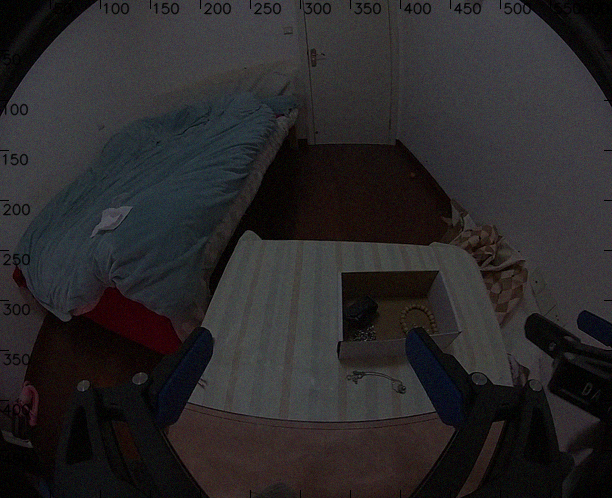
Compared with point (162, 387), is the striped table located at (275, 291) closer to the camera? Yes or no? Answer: no
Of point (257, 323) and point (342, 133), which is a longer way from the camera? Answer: point (342, 133)
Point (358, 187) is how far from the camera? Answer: 1.597 metres
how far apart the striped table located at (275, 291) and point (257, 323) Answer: 0.075 metres
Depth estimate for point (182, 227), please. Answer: 0.432 metres
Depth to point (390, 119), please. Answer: 2.021 metres
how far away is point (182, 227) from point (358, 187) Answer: 1.397 metres
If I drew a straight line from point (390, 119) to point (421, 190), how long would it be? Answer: 1.052 metres
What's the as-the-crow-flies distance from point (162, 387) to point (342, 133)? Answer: 2.574 metres
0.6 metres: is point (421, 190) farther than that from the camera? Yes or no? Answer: yes
